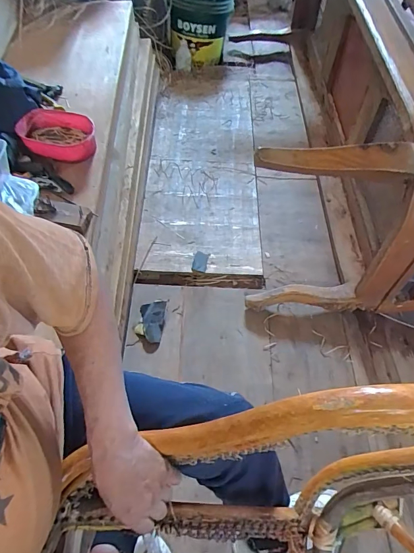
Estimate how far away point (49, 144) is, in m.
0.901
